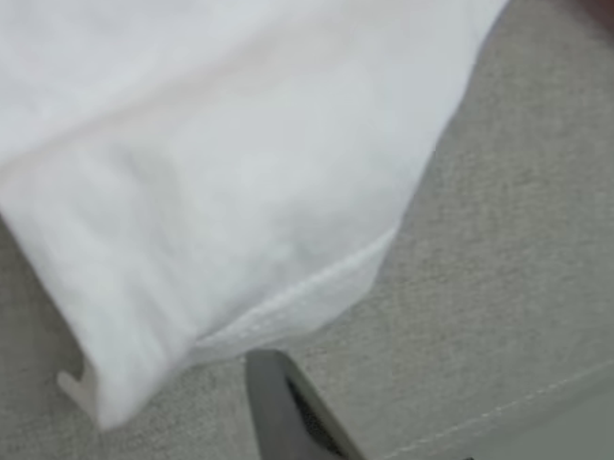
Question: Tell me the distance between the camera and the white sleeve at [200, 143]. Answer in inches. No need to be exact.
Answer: 4 in

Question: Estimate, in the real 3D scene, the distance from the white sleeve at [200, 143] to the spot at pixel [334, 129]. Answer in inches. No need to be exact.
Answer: 1 in

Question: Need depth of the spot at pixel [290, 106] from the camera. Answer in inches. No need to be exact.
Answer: 5 in

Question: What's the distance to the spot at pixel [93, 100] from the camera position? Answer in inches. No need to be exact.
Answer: 4 in

